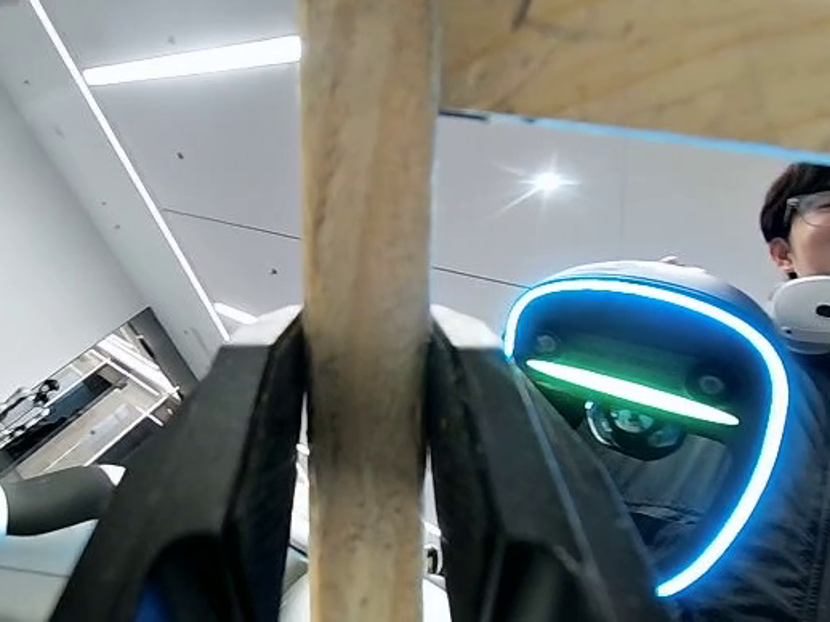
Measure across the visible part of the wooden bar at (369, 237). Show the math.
Physical span ≈ 2.1 cm
Opposite edges: (303, 237), (428, 237)
Apparent span = 428 − 303 = 125 px
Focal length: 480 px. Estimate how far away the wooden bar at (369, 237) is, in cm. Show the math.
Depth = focal length × physical span / apparent span = 480 × 2.1 / 125 = 8.1 cm
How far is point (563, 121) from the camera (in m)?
0.084
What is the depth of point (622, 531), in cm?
5.5
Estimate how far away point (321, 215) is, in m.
0.080
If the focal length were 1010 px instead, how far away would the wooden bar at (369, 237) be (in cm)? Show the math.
Depth = focal length × physical span / apparent span = 1010 × 2.1 / 125 = 17.0 cm
